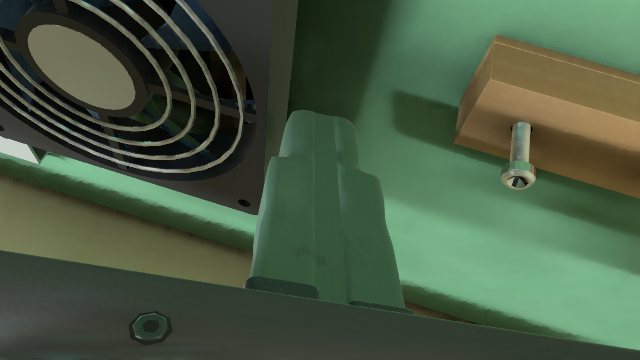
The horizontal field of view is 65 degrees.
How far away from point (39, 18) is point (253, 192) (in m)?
0.087

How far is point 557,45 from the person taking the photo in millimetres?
147

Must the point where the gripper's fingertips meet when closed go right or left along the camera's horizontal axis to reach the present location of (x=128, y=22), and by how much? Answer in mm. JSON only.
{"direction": "left", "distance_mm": 55}

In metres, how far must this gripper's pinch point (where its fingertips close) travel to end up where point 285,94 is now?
0.026

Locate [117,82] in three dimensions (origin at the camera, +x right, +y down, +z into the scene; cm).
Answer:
(-6.3, -3.0, 15.5)

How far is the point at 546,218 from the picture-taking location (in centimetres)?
21.6

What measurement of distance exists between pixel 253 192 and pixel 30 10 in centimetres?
9.0

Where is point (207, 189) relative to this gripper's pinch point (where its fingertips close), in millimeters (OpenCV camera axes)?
(-43, 15, 43)

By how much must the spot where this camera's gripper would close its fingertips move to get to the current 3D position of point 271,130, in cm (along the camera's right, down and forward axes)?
(-1.5, -0.5, 1.1)

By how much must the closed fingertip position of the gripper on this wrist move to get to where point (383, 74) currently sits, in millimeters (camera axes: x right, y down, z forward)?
(23, -25, 23)

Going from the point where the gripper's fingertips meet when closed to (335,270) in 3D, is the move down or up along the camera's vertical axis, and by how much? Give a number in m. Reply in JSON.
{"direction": "down", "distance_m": 0.028}

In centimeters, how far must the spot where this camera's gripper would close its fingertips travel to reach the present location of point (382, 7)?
4.6

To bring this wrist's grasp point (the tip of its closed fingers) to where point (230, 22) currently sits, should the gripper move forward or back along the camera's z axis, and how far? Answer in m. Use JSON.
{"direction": "back", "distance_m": 0.030}

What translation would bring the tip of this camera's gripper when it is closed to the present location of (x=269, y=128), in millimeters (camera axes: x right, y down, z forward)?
(-15, -5, 6)

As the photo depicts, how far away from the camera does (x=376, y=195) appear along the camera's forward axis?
0.379 feet

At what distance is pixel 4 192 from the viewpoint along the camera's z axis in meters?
0.342

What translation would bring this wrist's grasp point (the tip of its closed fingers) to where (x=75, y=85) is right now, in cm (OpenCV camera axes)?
(-7.8, -1.9, 1.0)

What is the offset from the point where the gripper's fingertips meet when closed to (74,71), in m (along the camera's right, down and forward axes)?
(-0.076, -0.022, 0.004)

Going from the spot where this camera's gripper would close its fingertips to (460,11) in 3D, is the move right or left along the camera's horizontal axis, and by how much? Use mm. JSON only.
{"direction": "right", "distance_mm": 42}

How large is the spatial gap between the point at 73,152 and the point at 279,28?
4.65 inches
